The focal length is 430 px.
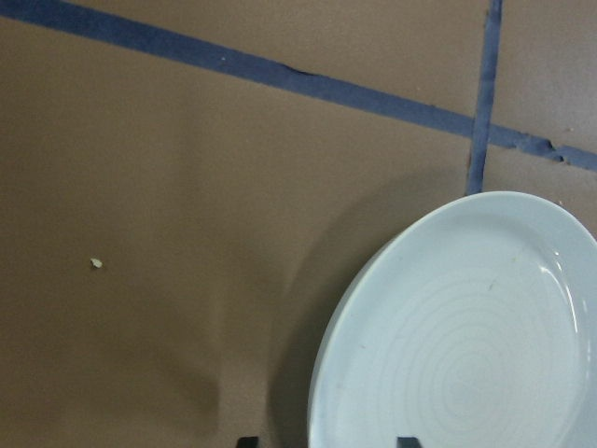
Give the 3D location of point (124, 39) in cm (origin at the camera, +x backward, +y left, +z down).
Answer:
(-14.6, 5.9, -6.3)

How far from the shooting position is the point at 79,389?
0.146m

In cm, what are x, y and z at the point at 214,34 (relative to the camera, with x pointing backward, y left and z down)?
(-15.8, 3.1, -7.0)

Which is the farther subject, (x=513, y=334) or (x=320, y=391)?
(x=513, y=334)

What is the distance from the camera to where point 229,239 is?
0.164m

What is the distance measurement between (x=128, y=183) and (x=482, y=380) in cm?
18.6

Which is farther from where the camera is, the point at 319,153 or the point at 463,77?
the point at 463,77

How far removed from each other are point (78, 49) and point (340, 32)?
98 millimetres

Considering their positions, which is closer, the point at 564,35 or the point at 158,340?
the point at 158,340

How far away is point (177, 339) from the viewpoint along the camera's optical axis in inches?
6.22

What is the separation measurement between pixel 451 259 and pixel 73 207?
0.157 m

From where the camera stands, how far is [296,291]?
175 millimetres

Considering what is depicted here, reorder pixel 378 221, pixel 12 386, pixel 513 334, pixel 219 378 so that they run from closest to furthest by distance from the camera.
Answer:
pixel 12 386, pixel 219 378, pixel 378 221, pixel 513 334

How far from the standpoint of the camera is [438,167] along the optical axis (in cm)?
20.1

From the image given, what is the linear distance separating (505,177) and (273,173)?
0.123m

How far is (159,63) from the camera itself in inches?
5.96

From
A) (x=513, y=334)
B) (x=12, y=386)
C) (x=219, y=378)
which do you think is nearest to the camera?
(x=12, y=386)

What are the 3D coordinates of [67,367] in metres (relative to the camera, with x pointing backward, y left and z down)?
(-0.144, 0.077, 0.047)

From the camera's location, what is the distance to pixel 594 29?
0.782ft

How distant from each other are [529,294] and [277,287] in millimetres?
137

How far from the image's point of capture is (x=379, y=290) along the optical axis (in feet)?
0.600

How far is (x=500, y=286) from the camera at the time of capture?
8.44 inches

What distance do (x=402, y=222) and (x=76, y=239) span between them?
0.427ft
